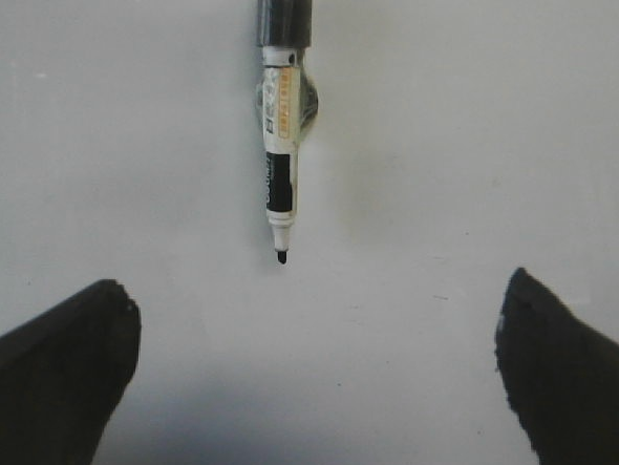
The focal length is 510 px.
Query: What's the depth to the spot at (396, 420) (cm)? Digits only.
Result: 32.9
Query: Checking: how far is the board at pixel (486, 133) from my camera right now (cm)? Digits only.
Result: 25.0
Query: Give the depth of the white marker pen at pixel (280, 122) relative to the camera. [cm] Digits only.
Result: 23.4
Query: distance from camera to the spot at (49, 16) (cm)? Digits only.
Result: 25.2
Query: Which is nearer in depth, the spot at (374, 435) or the spot at (610, 295)?
Result: spot at (610, 295)
Query: How far is the spot at (207, 202) from me, looking through this camera (cm)? Digits only.
Result: 28.1
